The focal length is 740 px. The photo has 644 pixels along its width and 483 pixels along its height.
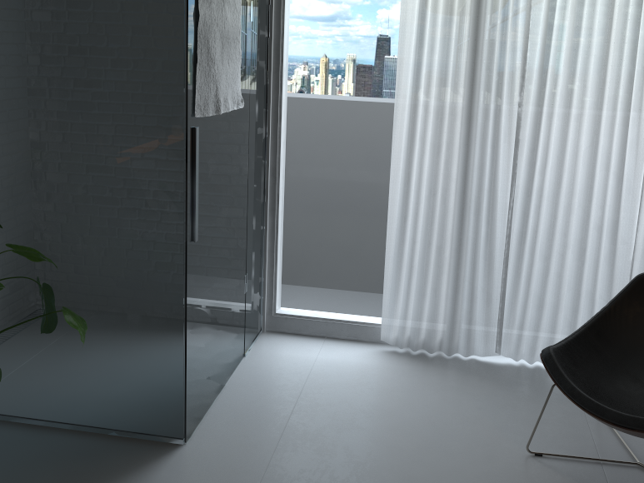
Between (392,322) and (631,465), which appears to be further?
(392,322)

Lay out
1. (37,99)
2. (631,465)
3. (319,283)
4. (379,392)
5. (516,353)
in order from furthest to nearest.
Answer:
1. (319,283)
2. (516,353)
3. (379,392)
4. (631,465)
5. (37,99)

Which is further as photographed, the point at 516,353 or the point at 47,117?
the point at 516,353

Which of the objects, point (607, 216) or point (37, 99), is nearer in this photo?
point (37, 99)

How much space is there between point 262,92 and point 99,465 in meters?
1.86

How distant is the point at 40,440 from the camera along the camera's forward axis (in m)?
3.01

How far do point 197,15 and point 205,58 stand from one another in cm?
18

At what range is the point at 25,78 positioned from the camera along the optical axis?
8.99ft

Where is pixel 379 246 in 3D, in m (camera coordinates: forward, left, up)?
(3.97, -0.31, -0.02)

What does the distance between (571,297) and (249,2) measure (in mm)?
2147

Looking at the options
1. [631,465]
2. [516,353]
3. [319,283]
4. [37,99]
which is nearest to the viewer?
[37,99]

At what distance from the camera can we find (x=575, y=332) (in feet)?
10.2

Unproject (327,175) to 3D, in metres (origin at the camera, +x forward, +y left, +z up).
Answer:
(3.92, -0.03, 0.35)

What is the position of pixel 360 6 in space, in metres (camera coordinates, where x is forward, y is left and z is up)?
(3.66, -0.19, 1.19)

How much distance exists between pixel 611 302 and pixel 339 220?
4.76 ft

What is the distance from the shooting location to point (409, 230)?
382cm

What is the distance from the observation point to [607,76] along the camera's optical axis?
11.3ft

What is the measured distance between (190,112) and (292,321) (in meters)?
1.72

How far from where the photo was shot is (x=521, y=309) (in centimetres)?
380

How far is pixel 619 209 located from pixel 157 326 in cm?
222

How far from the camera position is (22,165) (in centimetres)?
283

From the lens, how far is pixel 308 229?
4.02m

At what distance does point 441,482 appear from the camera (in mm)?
2835
